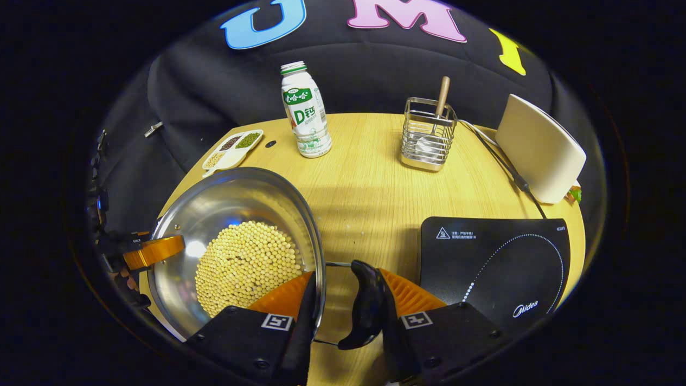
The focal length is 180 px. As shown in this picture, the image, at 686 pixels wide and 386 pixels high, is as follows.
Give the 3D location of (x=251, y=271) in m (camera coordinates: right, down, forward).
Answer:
(-0.113, 0.109, 0.173)

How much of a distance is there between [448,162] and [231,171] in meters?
0.346

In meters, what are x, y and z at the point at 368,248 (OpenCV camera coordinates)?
(0.030, 0.073, 0.193)

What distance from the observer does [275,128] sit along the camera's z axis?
45.6 centimetres

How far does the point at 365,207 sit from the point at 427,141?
14.3 cm

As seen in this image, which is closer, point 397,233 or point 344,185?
point 397,233

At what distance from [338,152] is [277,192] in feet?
0.612

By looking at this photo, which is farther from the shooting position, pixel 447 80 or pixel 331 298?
pixel 447 80

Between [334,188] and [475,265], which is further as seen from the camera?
[334,188]

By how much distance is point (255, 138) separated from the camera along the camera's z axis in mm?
389

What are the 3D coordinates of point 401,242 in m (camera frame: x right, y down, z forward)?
(0.069, 0.066, 0.191)

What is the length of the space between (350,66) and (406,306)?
2.033 feet

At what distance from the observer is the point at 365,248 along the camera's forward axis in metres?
0.193

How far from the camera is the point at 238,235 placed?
21.0 centimetres

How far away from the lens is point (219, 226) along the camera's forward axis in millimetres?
215

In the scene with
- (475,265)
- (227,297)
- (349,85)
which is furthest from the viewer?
(349,85)

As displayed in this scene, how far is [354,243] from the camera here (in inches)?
7.88

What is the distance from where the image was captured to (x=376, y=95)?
1.592 feet

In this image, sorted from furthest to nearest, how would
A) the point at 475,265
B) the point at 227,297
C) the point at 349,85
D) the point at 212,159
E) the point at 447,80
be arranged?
the point at 349,85
the point at 212,159
the point at 447,80
the point at 227,297
the point at 475,265

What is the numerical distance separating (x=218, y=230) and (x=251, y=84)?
0.576m

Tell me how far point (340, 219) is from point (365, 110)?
19.22 inches

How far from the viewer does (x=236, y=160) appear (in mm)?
333

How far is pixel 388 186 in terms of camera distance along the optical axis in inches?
9.96
